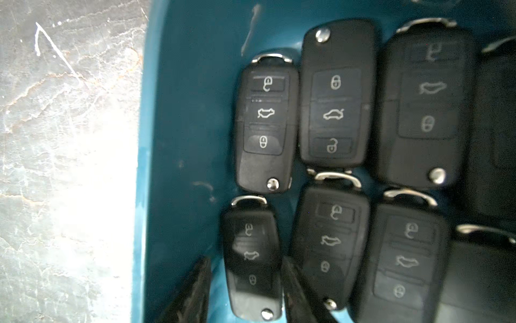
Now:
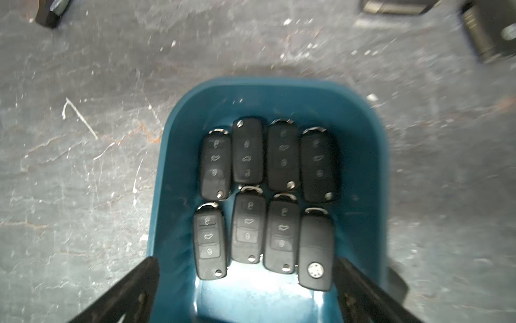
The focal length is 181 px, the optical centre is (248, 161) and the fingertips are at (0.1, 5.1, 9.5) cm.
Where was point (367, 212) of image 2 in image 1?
out of view
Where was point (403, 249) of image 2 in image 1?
out of view
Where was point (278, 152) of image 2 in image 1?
[415, 99]
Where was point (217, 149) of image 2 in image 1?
[270, 94]
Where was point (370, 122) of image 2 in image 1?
out of view
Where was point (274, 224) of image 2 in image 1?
[387, 252]
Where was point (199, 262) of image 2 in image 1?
[235, 291]
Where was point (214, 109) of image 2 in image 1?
[259, 7]
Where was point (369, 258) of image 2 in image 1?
out of view
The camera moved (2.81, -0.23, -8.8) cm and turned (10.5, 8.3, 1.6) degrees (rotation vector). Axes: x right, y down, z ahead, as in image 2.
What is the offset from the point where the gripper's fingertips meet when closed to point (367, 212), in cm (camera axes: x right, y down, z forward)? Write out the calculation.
In image 1: out of view, so can't triangulate
Estimated depth ≈ 13.2 cm
Right of the camera ≈ 8.7 cm
Down from the camera ≈ 3.5 cm
From the fingertips = (right, down, depth) − fingertips = (8.7, 3.5, 13.2) − (0.1, 5.1, 9.5) = (8.6, -1.6, 3.7) cm
Between the fingers? no
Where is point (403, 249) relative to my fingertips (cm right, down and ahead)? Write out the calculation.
In image 1: out of view, so can't triangulate
Estimated depth ≈ 17.6 cm
Right of the camera ≈ 15.2 cm
Down from the camera ≈ 8.0 cm
From the fingertips = (right, down, depth) − fingertips = (15.2, 8.0, 17.6) − (0.1, 5.1, 9.5) = (15.1, 2.9, 8.1) cm
Between the fingers? no
